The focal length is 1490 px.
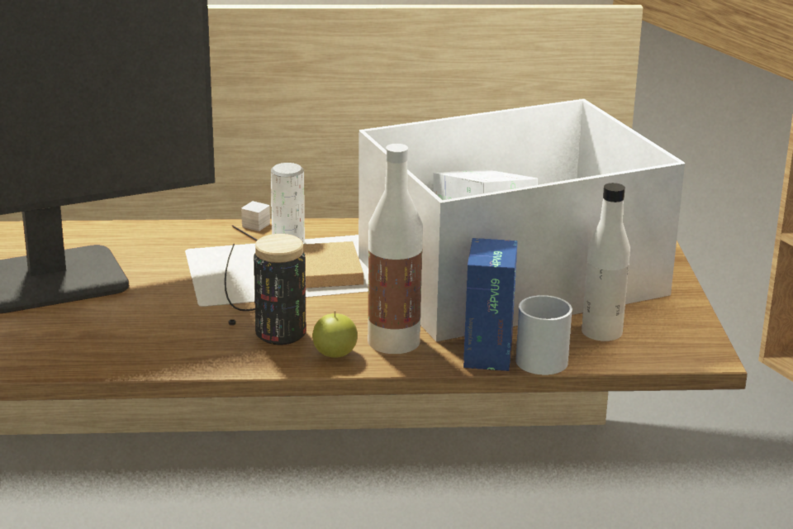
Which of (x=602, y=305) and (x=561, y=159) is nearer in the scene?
(x=602, y=305)

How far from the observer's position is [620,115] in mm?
2876

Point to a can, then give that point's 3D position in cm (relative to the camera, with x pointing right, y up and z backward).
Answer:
(287,200), at (-17.4, 10.3, -239.9)

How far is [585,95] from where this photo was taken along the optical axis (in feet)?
9.363

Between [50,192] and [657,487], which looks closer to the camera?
[50,192]

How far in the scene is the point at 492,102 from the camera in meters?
2.849

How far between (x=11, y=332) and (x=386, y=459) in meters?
1.068

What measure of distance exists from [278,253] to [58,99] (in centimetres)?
42.3

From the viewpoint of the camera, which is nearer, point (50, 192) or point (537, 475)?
point (50, 192)

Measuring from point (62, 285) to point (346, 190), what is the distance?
2.515ft

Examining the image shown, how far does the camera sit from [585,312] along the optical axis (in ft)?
7.166

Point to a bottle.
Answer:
(395, 262)

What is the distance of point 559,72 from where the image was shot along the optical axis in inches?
111.44

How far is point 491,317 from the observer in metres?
2.064

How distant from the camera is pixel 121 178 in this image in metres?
2.302

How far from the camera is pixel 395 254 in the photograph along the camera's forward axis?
2.069 meters

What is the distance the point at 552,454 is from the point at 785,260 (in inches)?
28.39

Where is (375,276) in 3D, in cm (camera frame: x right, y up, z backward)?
(-3.0, -1.7, -209.6)

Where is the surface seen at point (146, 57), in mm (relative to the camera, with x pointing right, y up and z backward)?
(-374, 310, -2239)
